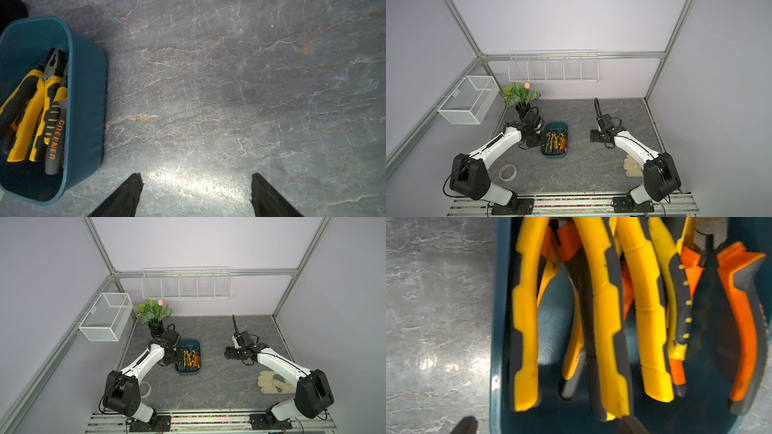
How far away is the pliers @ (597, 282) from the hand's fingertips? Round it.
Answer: 0.07 metres
